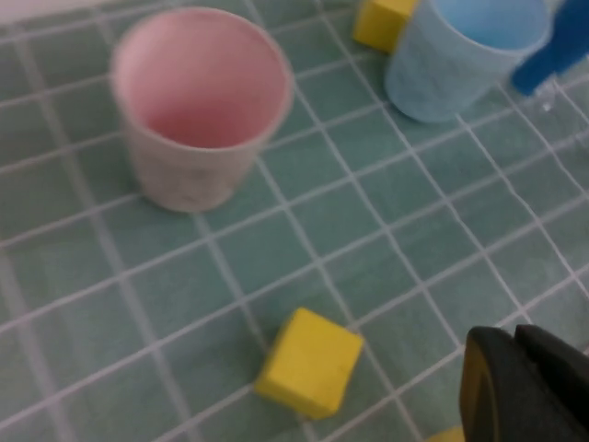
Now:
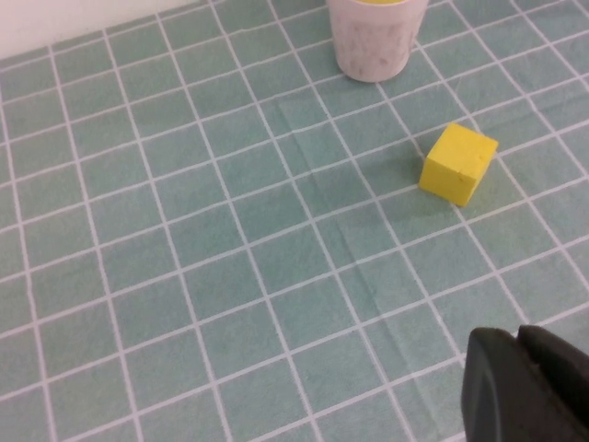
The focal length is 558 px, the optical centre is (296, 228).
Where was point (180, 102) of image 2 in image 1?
out of view
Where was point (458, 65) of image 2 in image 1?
[301, 181]
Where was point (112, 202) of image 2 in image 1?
out of view
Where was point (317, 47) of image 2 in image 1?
[99, 144]
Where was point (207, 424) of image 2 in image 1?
out of view
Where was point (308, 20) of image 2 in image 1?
[86, 97]
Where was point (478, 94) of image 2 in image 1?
[328, 227]
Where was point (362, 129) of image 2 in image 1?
[170, 290]
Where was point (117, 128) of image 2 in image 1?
out of view
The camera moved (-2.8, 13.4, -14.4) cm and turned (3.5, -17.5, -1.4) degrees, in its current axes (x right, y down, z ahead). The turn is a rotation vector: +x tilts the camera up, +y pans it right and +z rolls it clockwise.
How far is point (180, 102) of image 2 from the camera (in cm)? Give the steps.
Match in image 1: out of view, so can't triangulate
Depth by eye ~ 48.2 cm
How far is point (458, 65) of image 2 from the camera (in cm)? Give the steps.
Match in image 1: (301, 181)
Lens distortion: small
Corrected for the turn = (301, 181) rotated by (-3.5, 17.5, 1.4) degrees = (478, 216)
Parallax in y = 216 - 65 = 151 px
Pixels from centre = 216 - 228 = -12 px
Depth = (focal length * move down - pixels from centre * move ahead) / parallax = (558 * 13.4 - (-12) * (-14.4)) / 151 = (7477.2 - 172.8) / 151 = 7304.4 / 151 = 48.4 cm
